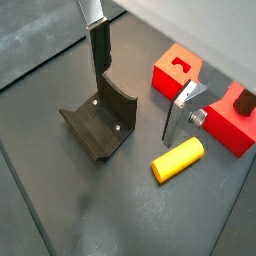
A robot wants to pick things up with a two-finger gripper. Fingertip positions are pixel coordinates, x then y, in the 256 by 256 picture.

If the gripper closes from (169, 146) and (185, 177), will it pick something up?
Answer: Yes

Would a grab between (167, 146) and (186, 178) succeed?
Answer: Yes

